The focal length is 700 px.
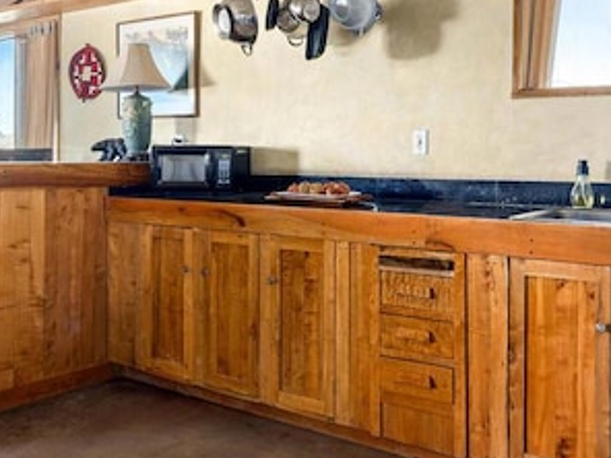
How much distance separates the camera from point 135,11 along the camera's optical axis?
13.6ft

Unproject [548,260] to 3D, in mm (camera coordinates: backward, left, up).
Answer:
(-2069, -733, -96)

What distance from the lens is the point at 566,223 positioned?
6.67ft

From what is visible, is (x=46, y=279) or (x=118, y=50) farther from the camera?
(x=118, y=50)

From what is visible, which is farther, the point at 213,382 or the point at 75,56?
the point at 75,56

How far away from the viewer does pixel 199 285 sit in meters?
3.04

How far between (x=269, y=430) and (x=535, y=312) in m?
1.20

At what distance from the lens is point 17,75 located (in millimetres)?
5037

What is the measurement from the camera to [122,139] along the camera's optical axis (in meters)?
3.93

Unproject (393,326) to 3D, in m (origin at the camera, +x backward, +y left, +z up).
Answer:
(-2.43, -0.31, -0.33)

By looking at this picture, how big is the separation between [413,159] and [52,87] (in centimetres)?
270

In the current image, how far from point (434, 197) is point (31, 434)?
5.94 ft

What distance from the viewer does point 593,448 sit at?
2028mm

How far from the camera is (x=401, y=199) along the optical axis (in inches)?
119

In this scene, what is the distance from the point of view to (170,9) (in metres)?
3.95

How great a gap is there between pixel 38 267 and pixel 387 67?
1754 millimetres

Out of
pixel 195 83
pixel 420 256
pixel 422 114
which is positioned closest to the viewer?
pixel 420 256

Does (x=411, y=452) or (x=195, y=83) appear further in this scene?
(x=195, y=83)

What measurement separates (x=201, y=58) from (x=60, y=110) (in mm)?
1292

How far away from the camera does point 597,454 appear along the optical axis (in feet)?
6.63

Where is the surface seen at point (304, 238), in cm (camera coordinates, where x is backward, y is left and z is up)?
(-265, 0, -3)

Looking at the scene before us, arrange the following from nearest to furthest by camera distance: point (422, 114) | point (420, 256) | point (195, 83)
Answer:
point (420, 256) < point (422, 114) < point (195, 83)

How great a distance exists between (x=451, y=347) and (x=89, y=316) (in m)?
1.85
